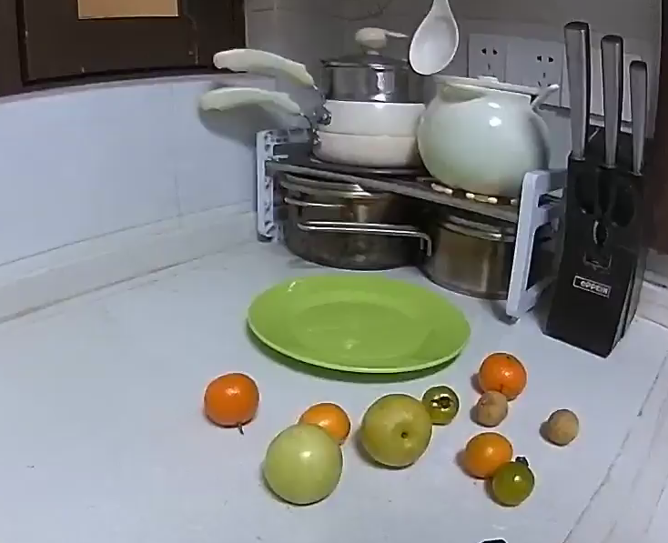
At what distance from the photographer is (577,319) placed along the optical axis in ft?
1.87

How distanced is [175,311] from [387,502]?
0.35 meters

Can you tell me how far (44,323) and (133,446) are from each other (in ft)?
0.85

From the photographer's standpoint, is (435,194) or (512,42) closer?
(435,194)

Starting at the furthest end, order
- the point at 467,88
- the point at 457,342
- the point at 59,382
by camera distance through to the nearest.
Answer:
1. the point at 467,88
2. the point at 457,342
3. the point at 59,382

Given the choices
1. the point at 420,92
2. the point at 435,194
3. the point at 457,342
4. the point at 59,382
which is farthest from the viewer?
the point at 420,92

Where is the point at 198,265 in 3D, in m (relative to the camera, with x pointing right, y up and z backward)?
(-0.178, 0.010, -0.731)

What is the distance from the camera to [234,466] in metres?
0.36

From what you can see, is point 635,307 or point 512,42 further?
point 512,42

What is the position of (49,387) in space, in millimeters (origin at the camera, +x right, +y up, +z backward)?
(-244, -95, -431)

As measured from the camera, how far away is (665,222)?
24.39 inches

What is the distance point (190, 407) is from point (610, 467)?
0.34 meters

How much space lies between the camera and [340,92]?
28.20 inches

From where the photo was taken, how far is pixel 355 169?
2.299 feet

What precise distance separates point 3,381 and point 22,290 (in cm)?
16.2

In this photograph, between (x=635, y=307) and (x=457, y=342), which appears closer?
(x=457, y=342)

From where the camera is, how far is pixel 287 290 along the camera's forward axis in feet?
2.02

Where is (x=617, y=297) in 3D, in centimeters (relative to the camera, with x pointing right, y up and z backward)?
(30.1, -1.4, -54.0)

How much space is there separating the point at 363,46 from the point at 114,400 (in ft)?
1.83

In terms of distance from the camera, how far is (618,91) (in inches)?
17.94

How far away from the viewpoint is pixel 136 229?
0.69m

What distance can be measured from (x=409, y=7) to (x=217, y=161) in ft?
1.17

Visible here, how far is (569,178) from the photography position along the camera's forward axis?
537 millimetres
